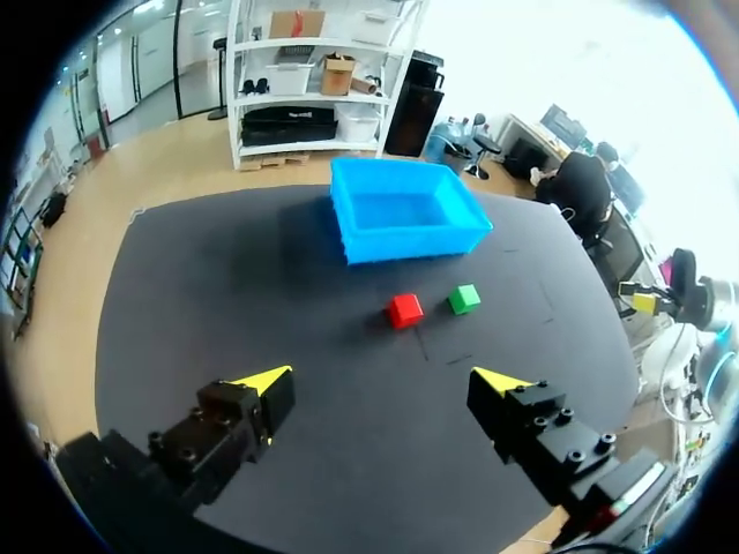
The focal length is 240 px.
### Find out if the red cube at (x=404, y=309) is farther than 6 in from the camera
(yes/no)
yes

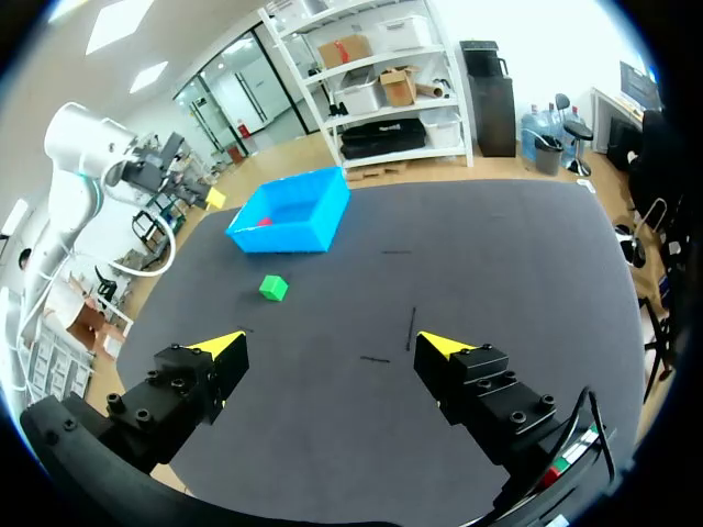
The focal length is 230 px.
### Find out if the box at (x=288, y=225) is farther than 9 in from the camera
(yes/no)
yes

